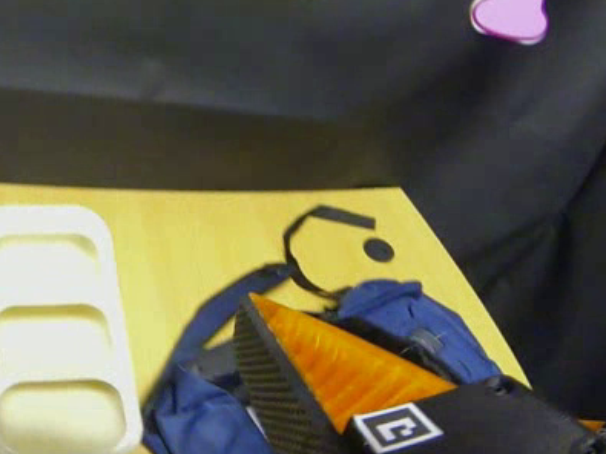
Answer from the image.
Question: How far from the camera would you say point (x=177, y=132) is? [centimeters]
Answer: 57.3 cm

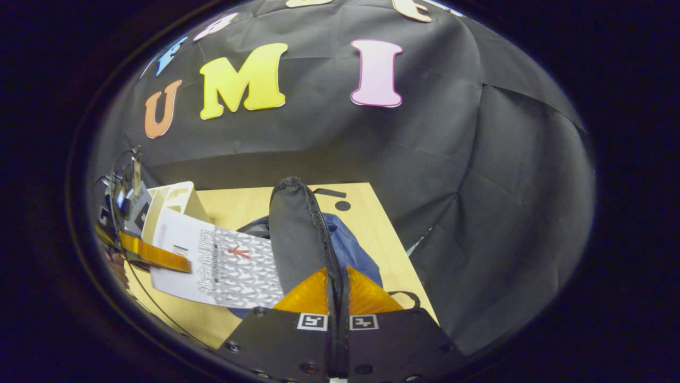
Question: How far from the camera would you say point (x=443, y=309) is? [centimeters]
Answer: 74.3 cm

